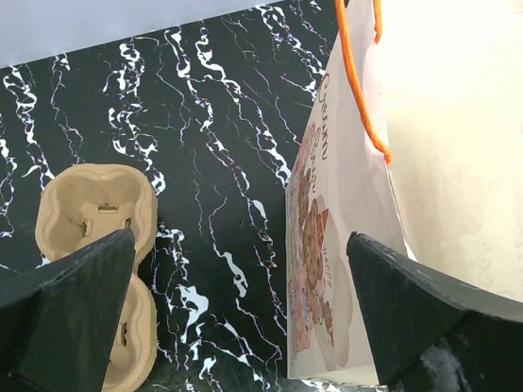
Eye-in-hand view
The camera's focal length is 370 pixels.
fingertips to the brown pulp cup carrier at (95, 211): 0.292 metres
